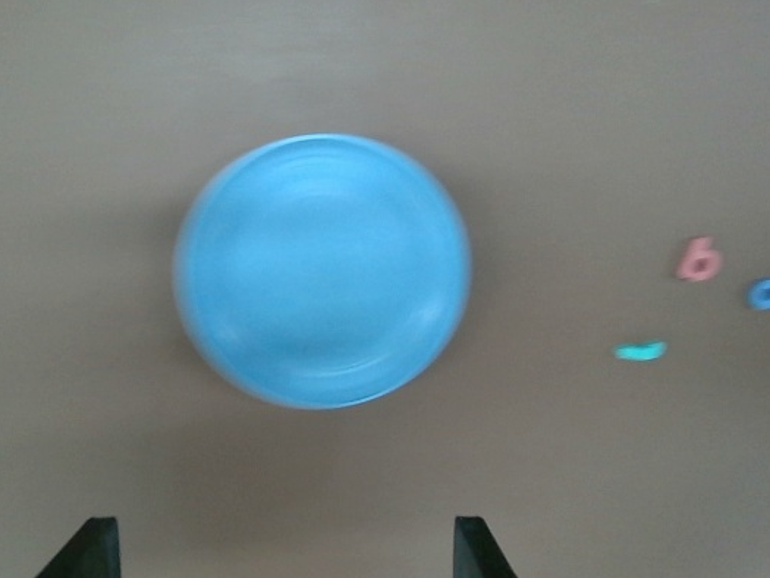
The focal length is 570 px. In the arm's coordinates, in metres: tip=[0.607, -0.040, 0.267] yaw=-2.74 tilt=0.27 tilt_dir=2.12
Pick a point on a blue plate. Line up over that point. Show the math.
Blue plate: at (321, 282)
Where the gripper would land: (293, 275)
Error right in the picture ≈ 0.020 m
Error up in the picture ≈ -0.006 m
Picture right, in the arm's axes = (cos(yaw), sin(yaw)) = (cos(-2.74), sin(-2.74)) = (-0.920, -0.391)
Picture up, in the arm's axes = (-sin(yaw), cos(yaw)) = (0.391, -0.920)
Move = error right * picture right + error up * picture up = 0.020 * (-0.920, -0.391) + (-0.006) * (0.391, -0.920) = (-0.021, -0.002) m
Goal = tip + move = (0.607, -0.040) + (-0.021, -0.002) = (0.586, -0.042) m
Distance to move = sqrt((-0.021)^2 + (-0.002)^2) = 0.021 m
Lined up to begin with (within 0.02 m)? 0.021 >= 0.02, so no
